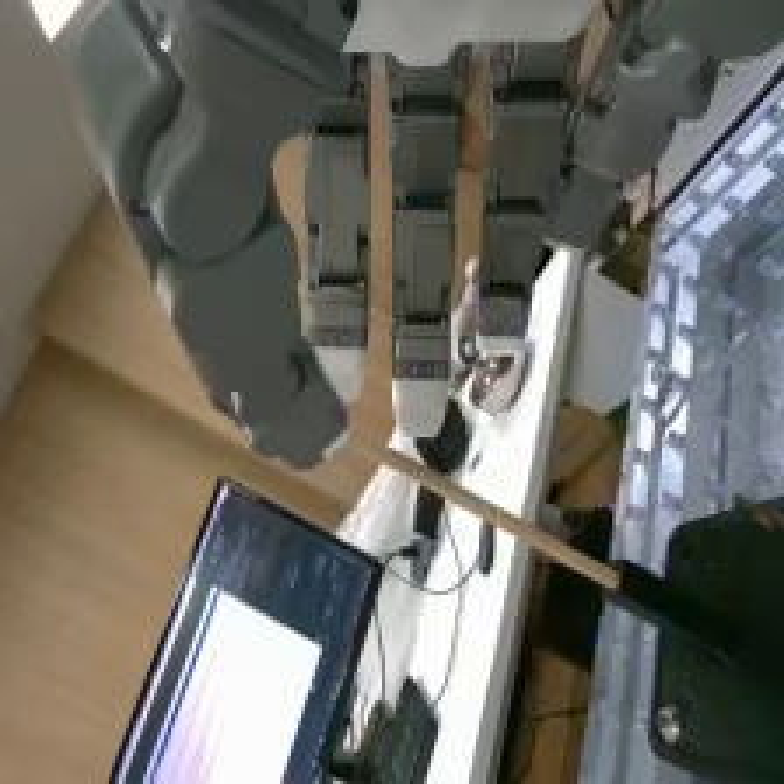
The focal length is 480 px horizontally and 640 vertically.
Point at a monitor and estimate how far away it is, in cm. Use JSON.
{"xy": [250, 673], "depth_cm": 80.9}
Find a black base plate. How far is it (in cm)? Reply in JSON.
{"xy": [729, 726], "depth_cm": 15.7}
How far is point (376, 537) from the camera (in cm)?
92.2
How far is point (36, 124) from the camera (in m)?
2.130
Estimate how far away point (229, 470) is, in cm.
249.9
